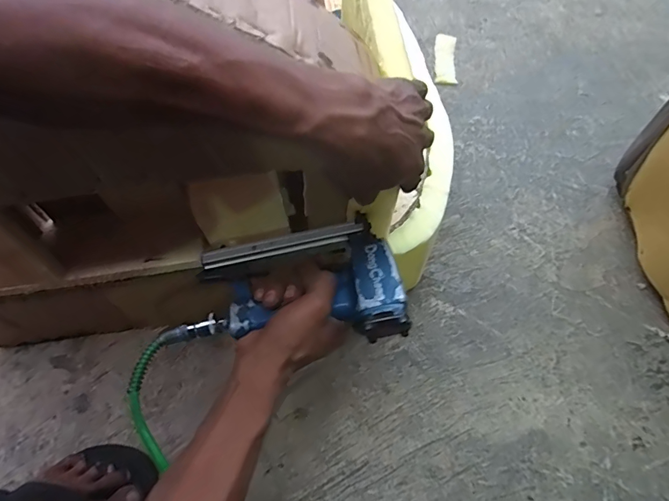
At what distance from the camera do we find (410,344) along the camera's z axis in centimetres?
64.2

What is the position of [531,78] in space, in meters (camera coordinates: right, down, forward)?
(0.427, -0.374, 0.931)

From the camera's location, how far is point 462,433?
57.9cm

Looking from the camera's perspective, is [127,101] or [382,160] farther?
[382,160]

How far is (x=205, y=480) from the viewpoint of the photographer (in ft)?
1.079

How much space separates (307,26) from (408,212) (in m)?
0.305

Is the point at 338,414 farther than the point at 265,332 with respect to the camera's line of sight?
Yes

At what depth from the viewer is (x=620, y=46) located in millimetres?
975

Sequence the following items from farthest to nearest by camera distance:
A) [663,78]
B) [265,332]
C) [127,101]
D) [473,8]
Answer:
[473,8] → [663,78] → [265,332] → [127,101]

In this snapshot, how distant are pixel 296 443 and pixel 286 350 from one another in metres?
0.271

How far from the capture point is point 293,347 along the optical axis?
0.375 m

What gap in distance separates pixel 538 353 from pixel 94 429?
2.101ft

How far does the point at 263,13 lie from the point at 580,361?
0.611 m

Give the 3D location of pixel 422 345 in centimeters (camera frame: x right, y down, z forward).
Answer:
(13.2, 14.2, 64.2)

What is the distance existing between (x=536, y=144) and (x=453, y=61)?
0.276 metres

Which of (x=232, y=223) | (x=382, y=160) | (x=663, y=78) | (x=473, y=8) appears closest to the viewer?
(x=382, y=160)

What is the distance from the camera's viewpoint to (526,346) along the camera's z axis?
0.635 metres

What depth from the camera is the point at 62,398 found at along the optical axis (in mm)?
619

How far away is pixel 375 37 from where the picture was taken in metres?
0.439

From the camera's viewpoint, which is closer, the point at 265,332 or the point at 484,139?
the point at 265,332

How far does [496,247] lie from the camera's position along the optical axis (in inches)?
28.41

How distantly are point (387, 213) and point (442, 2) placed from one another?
0.864 metres

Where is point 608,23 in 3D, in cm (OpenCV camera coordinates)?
(64.9, -53.7, 101.6)
